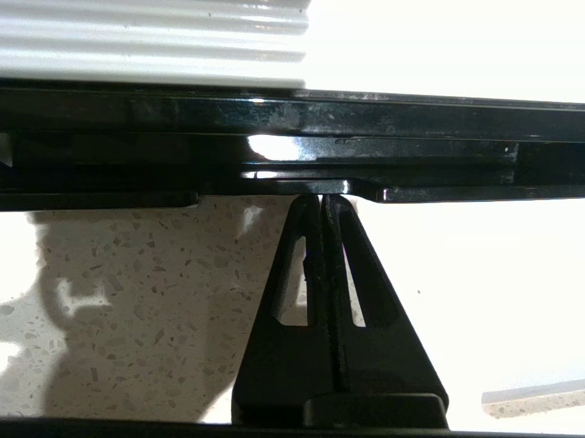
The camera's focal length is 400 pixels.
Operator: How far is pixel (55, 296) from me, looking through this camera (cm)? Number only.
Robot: 14.3
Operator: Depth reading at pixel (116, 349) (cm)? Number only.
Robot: 15.1
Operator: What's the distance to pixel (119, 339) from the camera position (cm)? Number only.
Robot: 15.1
